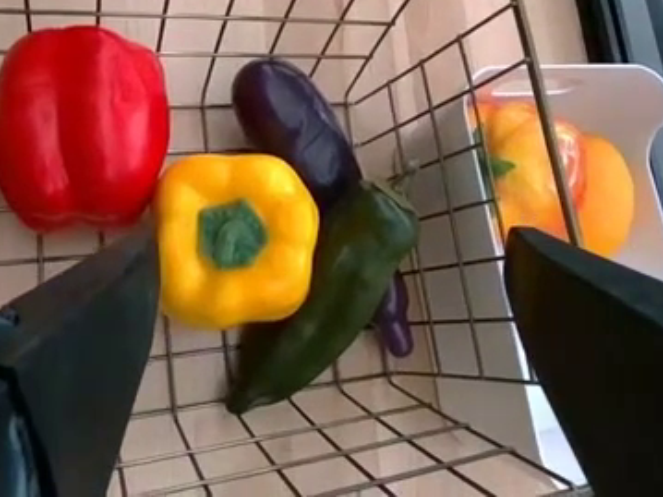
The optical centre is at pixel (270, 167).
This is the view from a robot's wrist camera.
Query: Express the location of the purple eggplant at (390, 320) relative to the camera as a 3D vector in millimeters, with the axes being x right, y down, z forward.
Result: 62, 76, 299
